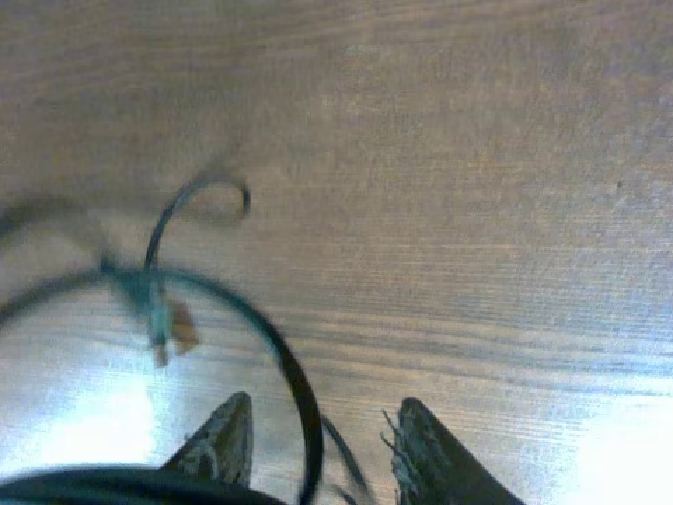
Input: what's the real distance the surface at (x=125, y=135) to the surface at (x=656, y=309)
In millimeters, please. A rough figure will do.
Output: 298
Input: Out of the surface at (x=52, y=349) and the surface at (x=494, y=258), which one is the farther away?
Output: surface at (x=52, y=349)
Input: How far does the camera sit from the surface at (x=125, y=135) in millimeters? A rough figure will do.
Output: 276
